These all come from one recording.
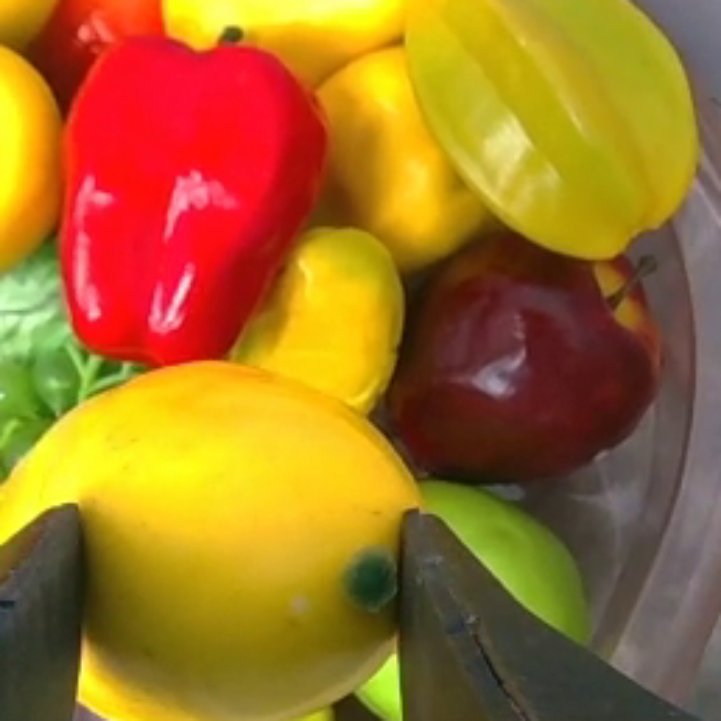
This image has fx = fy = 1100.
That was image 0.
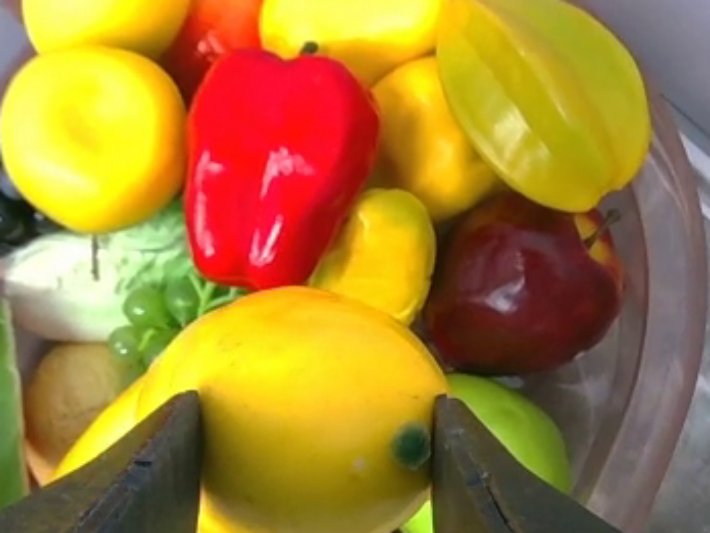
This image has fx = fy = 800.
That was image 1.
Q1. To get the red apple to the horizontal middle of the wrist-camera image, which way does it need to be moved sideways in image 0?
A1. Left.

